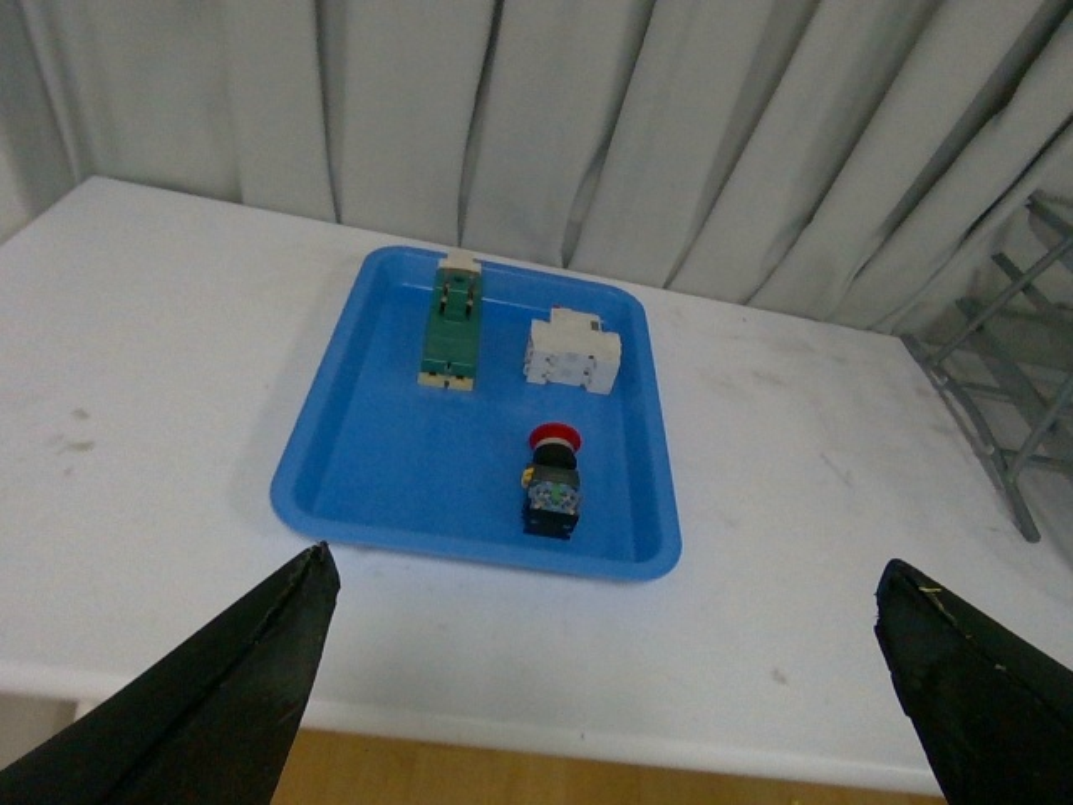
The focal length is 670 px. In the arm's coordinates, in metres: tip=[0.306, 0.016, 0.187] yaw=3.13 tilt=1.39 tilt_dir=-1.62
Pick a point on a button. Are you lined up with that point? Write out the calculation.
Button: pixel (552, 483)
Going straight down, the gripper lands: below the picture
Gap right in the picture ≈ 0.054 m
Gap up in the picture ≈ 0.246 m
Picture right, in the arm's axes = (cos(yaw), sin(yaw)) = (cos(3.13), sin(3.13)) = (-1.000, 0.012)
Picture up, in the arm's axes = (-sin(yaw), cos(yaw)) = (-0.012, -1.000)
Move = gap right * picture right + gap up * picture up = 0.054 * (-1.000, 0.012) + 0.246 * (-0.012, -1.000) = (-0.057, -0.245) m
New position = tip + move = (0.306, 0.016) + (-0.057, -0.245) = (0.249, -0.229) m
Distance to move = sqrt((-0.057)^2 + (-0.245)^2) = 0.252 m
Lined up (within 0.02 m)? 0.252 >= 0.02, so no
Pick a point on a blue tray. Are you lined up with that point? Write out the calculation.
Blue tray: pixel (351, 480)
Going straight down, the gripper lands: below the picture
Gap right in the picture ≈ -0.078 m
Gap up in the picture ≈ 0.249 m
Picture right, in the arm's axes = (cos(yaw), sin(yaw)) = (cos(3.13), sin(3.13)) = (-1.000, 0.012)
Picture up, in the arm's axes = (-sin(yaw), cos(yaw)) = (-0.012, -1.000)
Move = gap right * picture right + gap up * picture up = -0.078 * (-1.000, 0.012) + 0.249 * (-0.012, -1.000) = (0.075, -0.250) m
New position = tip + move = (0.306, 0.016) + (0.075, -0.250) = (0.381, -0.234) m
Distance to move = sqrt(0.075^2 + (-0.250)^2) = 0.261 m
Lined up (within 0.02 m)? 0.261 >= 0.02, so no
